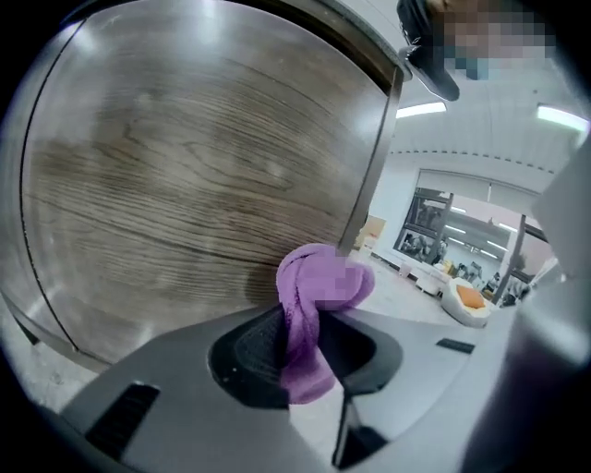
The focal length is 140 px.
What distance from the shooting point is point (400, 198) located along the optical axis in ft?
9.887

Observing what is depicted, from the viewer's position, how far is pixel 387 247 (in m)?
3.169

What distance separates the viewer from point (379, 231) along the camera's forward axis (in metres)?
3.237

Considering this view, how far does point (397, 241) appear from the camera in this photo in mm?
3076

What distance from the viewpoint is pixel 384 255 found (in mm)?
3158

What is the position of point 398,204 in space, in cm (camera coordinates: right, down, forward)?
(253.6, -79.5, 304.3)

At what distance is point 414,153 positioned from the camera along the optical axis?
104.25 inches

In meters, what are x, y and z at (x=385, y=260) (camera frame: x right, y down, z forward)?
(2.112, 0.585, 3.030)

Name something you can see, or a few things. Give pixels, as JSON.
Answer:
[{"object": "purple cloth", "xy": [322, 283]}, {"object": "wood-grain cabinet door", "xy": [176, 175]}]

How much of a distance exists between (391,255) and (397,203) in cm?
132.1

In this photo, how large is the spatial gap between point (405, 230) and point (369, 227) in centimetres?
92.1

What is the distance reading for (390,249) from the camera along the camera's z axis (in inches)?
122.19

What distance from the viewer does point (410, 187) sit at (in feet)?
9.224
